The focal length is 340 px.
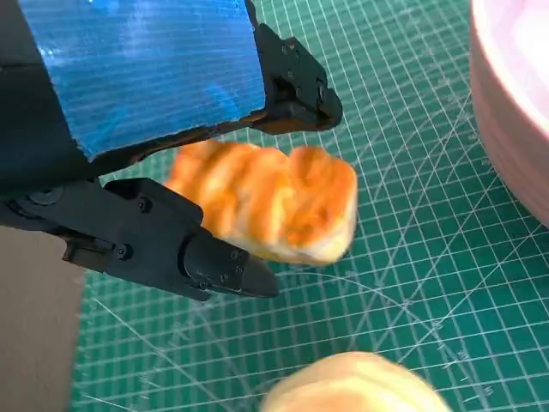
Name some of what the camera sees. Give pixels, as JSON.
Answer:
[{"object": "striped bread", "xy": [267, 202]}]

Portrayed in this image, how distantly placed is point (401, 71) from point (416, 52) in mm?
19

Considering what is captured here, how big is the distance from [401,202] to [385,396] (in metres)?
0.112

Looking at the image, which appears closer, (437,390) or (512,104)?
(512,104)

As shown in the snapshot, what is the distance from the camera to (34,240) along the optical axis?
0.252 metres

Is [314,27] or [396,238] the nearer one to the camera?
[396,238]

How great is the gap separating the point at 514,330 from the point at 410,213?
72 millimetres

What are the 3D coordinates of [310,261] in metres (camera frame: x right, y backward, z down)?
(0.018, -0.164, 0.026)

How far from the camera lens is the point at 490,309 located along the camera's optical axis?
0.514 feet

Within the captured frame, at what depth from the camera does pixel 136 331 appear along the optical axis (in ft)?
0.653

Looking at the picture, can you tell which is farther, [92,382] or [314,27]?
[314,27]

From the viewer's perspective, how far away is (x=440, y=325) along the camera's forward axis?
159 millimetres

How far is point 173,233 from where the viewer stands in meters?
0.093

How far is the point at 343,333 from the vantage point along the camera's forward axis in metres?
0.169

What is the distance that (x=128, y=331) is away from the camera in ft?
0.658

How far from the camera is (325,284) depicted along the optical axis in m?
0.182

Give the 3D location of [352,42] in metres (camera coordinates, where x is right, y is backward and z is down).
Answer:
(0.060, -0.255, -0.126)

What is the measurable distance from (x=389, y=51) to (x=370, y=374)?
0.218 meters
